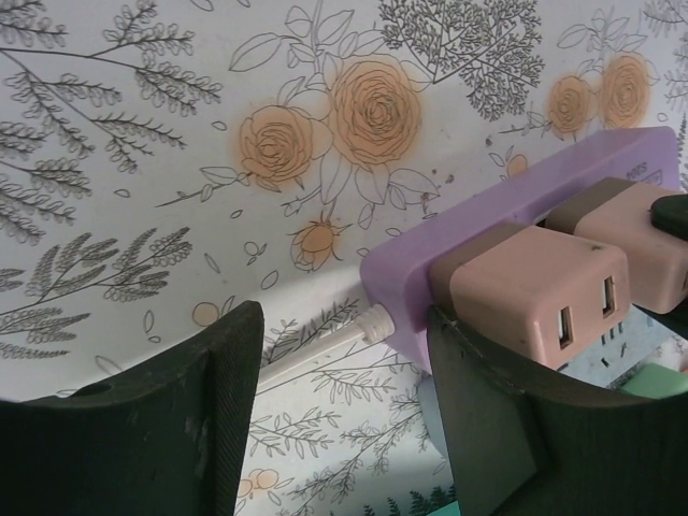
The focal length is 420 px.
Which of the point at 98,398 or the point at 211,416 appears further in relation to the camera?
the point at 211,416

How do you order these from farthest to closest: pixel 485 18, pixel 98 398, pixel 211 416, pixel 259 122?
1. pixel 485 18
2. pixel 259 122
3. pixel 211 416
4. pixel 98 398

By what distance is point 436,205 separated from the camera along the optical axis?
0.182 m

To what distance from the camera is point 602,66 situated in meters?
0.207

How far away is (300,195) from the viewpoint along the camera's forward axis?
0.512 feet

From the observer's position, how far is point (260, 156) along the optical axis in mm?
147

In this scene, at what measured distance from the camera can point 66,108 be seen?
4.80 inches

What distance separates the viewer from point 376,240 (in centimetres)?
17.3

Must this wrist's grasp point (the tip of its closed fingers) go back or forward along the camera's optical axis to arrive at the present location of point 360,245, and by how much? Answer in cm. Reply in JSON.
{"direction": "forward", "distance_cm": 2.1}

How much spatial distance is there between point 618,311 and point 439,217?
0.076m

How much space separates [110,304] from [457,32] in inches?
6.55

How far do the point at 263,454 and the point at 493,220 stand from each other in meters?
0.129

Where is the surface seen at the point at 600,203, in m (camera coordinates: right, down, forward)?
(0.093, -0.020, 0.149)

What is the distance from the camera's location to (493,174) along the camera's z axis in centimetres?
19.1

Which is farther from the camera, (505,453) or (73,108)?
(73,108)

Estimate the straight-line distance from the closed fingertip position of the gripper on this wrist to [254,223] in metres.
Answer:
0.045

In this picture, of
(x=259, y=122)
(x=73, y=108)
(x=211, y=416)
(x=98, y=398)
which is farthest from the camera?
(x=259, y=122)

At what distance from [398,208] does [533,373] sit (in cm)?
10.2

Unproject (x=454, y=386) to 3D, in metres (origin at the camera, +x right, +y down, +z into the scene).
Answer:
(0.029, 0.033, 0.108)

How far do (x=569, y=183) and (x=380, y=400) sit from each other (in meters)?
0.121

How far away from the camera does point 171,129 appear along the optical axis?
0.134 metres

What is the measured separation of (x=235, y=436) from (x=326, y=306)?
0.067m

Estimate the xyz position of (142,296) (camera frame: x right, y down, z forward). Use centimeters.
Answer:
(-6.6, 1.3, 14.1)

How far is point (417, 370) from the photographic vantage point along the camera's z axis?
0.641 feet

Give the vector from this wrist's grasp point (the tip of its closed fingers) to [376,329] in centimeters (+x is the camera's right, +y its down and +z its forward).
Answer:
(1.3, 0.9, 1.5)

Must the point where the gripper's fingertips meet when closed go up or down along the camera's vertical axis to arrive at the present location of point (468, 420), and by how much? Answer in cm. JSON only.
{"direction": "down", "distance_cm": 1.9}
